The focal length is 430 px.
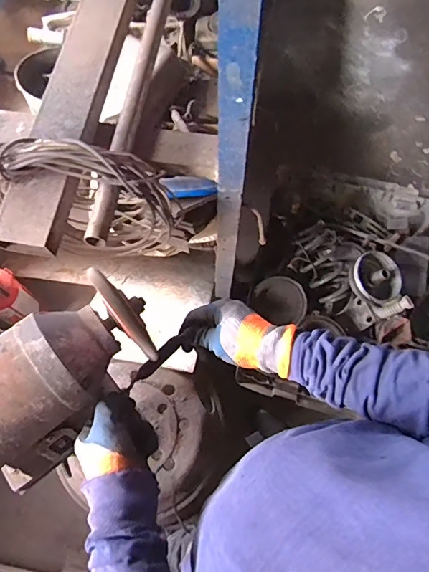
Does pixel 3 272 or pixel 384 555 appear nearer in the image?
pixel 384 555

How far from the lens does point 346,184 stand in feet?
5.633

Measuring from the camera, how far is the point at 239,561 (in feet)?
1.118

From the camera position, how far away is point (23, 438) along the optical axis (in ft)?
1.529

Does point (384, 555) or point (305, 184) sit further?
point (305, 184)

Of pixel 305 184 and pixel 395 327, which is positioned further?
pixel 305 184

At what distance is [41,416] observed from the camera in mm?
461

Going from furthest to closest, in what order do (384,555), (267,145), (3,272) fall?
(267,145)
(3,272)
(384,555)

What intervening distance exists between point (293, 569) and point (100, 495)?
0.719ft

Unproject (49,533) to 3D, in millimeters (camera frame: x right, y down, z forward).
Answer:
(-518, 777, 1340)

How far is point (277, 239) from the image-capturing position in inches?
63.79

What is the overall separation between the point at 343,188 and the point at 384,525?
5.229 ft

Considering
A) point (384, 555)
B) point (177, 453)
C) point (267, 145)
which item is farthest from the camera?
point (267, 145)

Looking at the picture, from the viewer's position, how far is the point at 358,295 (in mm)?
1485

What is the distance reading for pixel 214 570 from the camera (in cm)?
36.4

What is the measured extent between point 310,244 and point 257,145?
46.2 cm

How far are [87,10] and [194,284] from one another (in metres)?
0.888

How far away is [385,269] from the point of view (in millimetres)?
1536

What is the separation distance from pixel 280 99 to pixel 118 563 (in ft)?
6.384

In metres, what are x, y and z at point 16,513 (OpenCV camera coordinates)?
(-0.628, 0.721, 1.354)

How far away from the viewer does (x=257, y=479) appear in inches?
15.96

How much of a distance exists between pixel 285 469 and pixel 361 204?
1.516 metres

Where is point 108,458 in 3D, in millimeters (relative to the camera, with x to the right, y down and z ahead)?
(-113, 184, 455)
